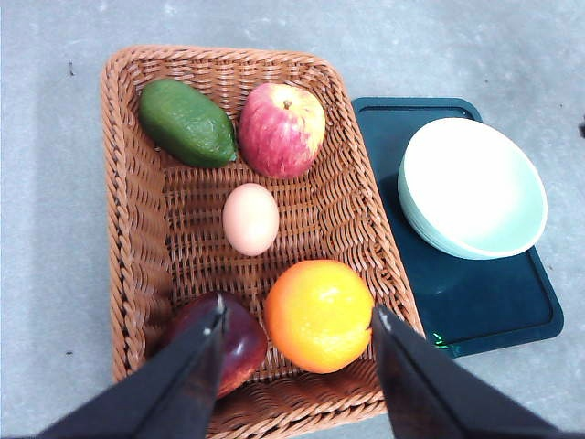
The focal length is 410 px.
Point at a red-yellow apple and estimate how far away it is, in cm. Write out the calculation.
Pixel: (281, 132)
Edge pixels: (266, 174), (295, 87)
Size in the image = √((295 − 266)² + (174 − 87)²) = 92 px
Physical size ≈ 7.5 cm
Depth = focal length × physical size ÷ size in the image = 410 × 7.5 ÷ 92 = 33.4 cm
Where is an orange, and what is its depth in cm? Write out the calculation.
Pixel: (320, 304)
Edge pixels: (281, 275), (360, 354)
Size in the image = √((360 − 281)² + (354 − 275)²) = 112 px
Physical size ≈ 7.5 cm
Depth = focal length × physical size ÷ size in the image = 410 × 7.5 ÷ 112 = 27.5 cm
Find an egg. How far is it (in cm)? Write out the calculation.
Pixel: (250, 209)
Edge pixels: (250, 183), (250, 255)
Size in the image = 255 − 183 = 72 px
Physical size ≈ 5.7 cm
Depth = focal length × physical size ÷ size in the image = 410 × 5.7 ÷ 72 = 32.5 cm
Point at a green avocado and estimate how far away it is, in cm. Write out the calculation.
Pixel: (179, 118)
Edge pixels: (169, 153), (207, 98)
Size in the image = √((207 − 169)² + (153 − 98)²) = 67 px
Physical size ≈ 5.3 cm
Depth = focal length × physical size ÷ size in the image = 410 × 5.3 ÷ 67 = 32.4 cm
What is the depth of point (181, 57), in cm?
33.8
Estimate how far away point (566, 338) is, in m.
0.395
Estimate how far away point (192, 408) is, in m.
0.095
